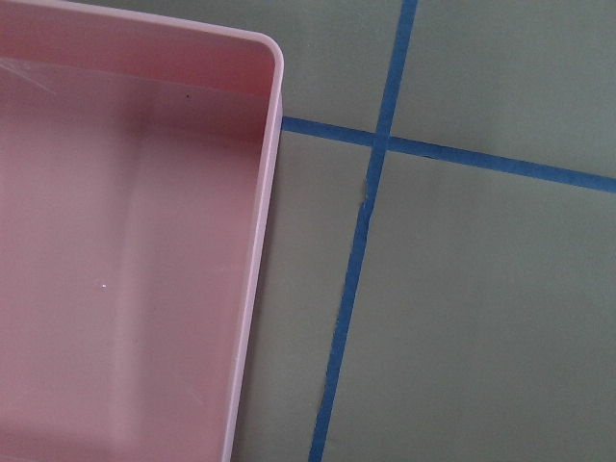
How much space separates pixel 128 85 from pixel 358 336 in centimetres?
24.7

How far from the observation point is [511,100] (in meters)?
0.313

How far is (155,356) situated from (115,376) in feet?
0.117

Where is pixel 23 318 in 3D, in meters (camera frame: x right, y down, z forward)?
(-0.216, 0.067, 0.336)

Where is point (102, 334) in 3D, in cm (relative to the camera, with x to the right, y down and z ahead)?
(-15.6, 7.9, 33.5)

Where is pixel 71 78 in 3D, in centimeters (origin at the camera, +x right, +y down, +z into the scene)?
(-17.1, -10.9, 31.9)

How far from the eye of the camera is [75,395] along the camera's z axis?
340 mm

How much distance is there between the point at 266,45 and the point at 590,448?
0.362m

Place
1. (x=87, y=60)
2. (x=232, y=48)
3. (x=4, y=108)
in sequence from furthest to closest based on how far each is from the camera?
(x=4, y=108), (x=87, y=60), (x=232, y=48)

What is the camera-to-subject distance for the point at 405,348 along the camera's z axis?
330 millimetres

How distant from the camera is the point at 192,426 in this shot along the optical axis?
1.111 ft

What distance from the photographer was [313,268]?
32.7cm

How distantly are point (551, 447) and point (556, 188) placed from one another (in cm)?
19.4

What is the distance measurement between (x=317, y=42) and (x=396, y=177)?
0.110 m

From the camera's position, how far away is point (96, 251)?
33.0cm

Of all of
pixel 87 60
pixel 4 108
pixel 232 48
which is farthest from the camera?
pixel 4 108

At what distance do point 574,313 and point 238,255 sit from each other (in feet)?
0.816

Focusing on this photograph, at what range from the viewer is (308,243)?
12.83 inches

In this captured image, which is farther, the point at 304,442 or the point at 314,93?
the point at 304,442

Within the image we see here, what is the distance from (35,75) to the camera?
12.58 inches

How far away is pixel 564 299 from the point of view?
1.061 ft
